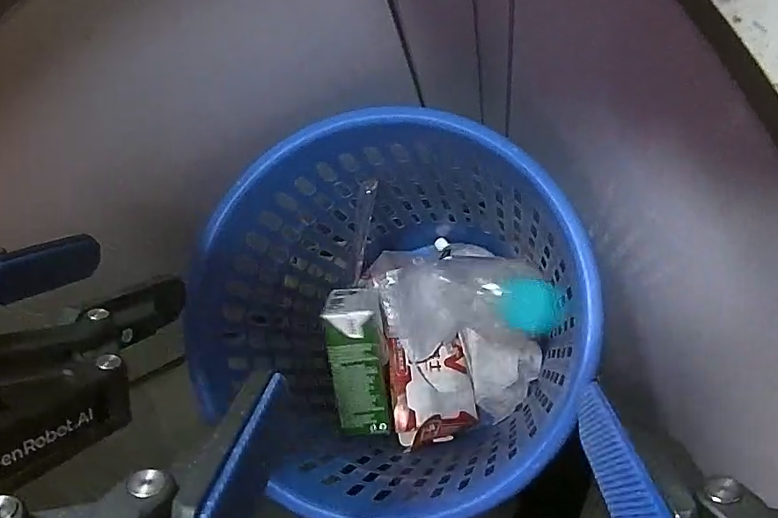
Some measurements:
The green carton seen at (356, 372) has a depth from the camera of 40.8cm.
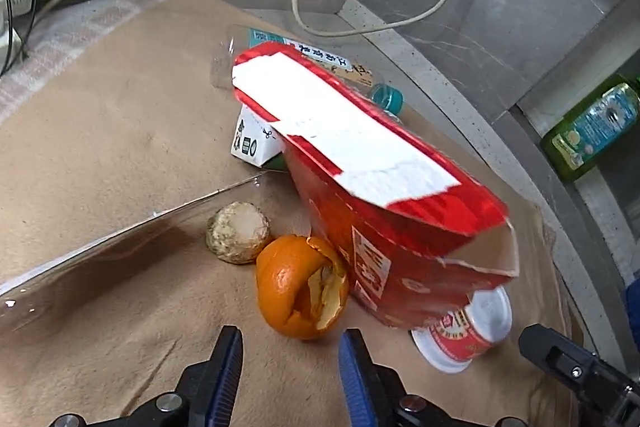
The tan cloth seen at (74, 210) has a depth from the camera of 16.2cm.
